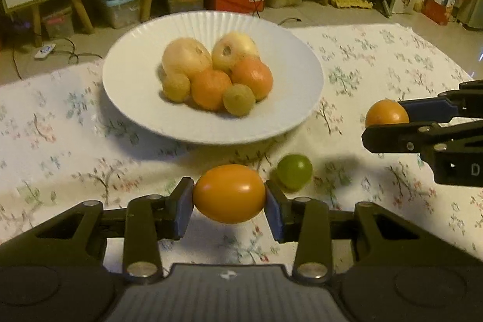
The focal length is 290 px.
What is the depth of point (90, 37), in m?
0.992
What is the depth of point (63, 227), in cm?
7.7
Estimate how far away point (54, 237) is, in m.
0.072
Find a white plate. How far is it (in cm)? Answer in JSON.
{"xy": [128, 102], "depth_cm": 22.7}
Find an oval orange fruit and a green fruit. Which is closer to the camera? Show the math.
Oval orange fruit: at (229, 194), depth ~ 14.2 cm
Green fruit: at (294, 172), depth ~ 21.1 cm
Compare the depths: 14.2 < 21.1
Closer: oval orange fruit
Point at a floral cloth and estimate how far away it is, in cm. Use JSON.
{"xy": [43, 164], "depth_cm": 20.1}
